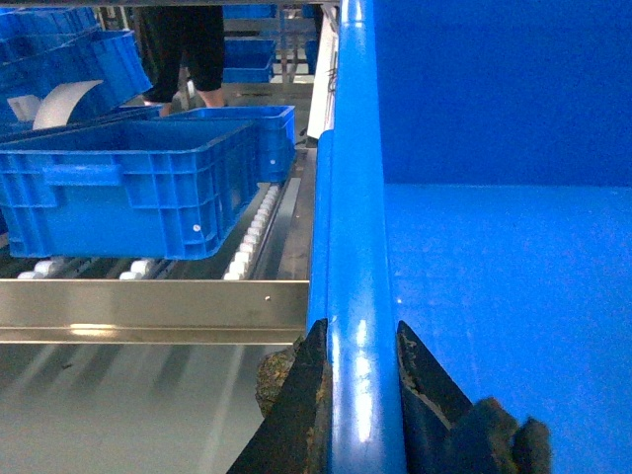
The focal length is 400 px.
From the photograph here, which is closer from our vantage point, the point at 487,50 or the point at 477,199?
the point at 487,50

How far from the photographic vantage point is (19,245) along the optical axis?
611 mm

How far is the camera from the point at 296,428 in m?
0.07

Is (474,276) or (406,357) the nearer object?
(406,357)

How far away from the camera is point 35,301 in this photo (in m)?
0.52

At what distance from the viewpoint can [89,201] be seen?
22.22 inches

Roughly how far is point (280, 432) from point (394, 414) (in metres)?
0.03

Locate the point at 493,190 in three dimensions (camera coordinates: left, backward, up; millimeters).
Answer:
(-132, -313, 45)

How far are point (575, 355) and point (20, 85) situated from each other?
1.12 metres

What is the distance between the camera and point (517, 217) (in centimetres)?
30.1

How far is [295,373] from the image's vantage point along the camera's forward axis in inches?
3.02

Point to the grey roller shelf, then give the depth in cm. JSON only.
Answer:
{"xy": [248, 248], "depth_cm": 72.3}

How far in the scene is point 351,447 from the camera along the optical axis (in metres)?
0.08

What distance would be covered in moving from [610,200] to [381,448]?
1.051ft

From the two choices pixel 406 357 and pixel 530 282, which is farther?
pixel 530 282

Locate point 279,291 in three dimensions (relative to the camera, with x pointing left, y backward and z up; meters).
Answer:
(0.060, -0.521, -0.059)

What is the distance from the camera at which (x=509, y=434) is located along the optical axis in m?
0.06

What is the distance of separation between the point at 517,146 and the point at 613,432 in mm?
186
